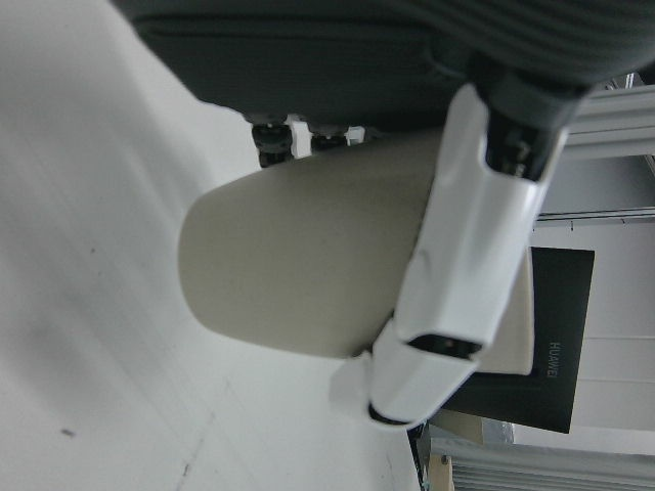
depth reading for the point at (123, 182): 24 cm
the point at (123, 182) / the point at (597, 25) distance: 23 cm
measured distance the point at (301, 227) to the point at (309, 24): 6 cm
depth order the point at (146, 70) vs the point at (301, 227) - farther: the point at (146, 70)
